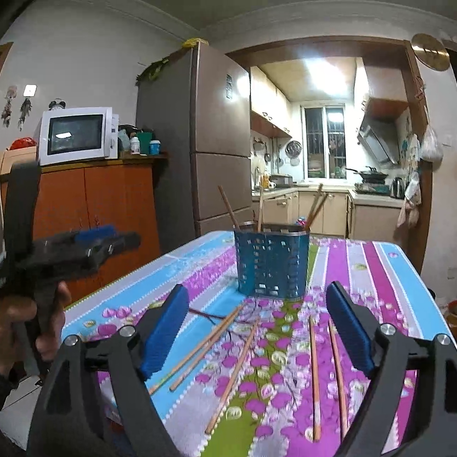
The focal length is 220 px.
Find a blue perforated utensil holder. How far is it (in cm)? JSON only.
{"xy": [271, 256], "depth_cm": 39.9}
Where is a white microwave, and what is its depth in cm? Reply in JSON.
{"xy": [89, 135], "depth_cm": 64.4}
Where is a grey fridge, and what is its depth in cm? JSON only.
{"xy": [195, 108], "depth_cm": 93.1}
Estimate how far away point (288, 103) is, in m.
3.126
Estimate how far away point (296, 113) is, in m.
3.346
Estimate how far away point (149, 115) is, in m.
1.116
